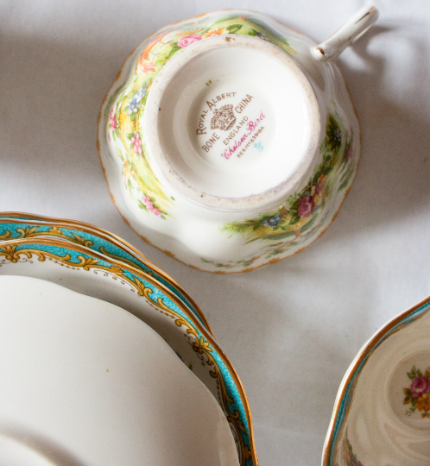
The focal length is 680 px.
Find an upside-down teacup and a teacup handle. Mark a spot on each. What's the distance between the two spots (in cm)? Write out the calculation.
Upside-down teacup: pixel (230, 137), depth ~ 24.3 cm
Teacup handle: pixel (345, 34), depth ~ 24.9 cm
Gap across the image ~ 5.7 cm
Depth gap = 24.9 - 24.3 = 0.6 cm
Total distance = sqrt(gap across the image**2 + depth gap**2) = sqrt(5.7**2 + 0.6**2) = 5.7 cm
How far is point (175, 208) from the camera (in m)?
0.241
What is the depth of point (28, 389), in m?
0.192
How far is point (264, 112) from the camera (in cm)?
24.4
